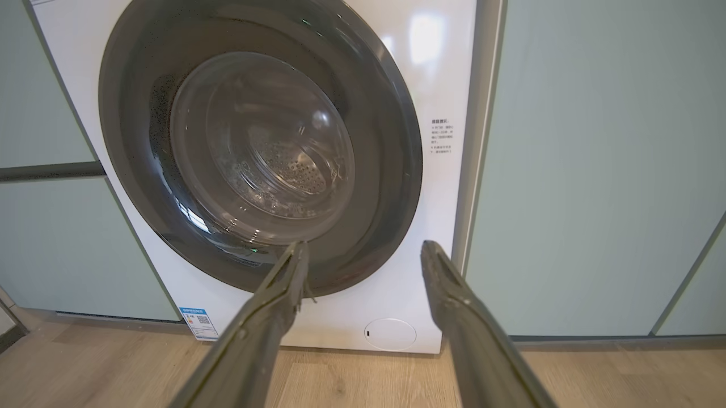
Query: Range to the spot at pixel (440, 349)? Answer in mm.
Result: 613
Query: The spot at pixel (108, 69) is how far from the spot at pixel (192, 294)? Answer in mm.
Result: 453
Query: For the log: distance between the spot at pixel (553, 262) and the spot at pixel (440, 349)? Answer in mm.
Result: 299
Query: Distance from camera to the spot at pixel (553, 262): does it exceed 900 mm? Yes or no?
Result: no
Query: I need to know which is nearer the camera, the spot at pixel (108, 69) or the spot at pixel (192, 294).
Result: spot at pixel (108, 69)
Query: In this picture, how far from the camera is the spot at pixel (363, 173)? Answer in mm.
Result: 414
